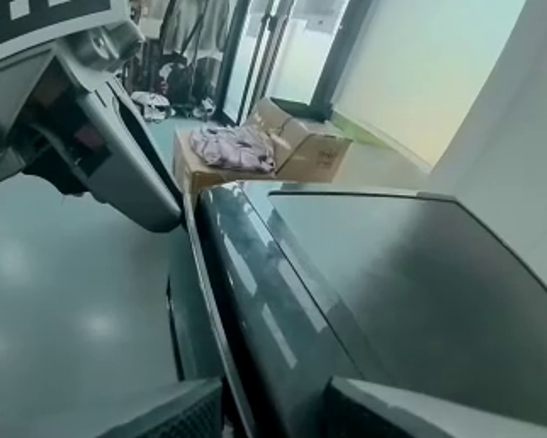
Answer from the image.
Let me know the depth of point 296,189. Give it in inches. 7.9 inches
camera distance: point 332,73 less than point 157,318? no
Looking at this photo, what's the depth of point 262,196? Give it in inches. 7.0 inches
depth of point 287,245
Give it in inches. 5.8 inches
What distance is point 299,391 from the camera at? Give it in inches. 3.6 inches
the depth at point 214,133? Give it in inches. 48.7 inches
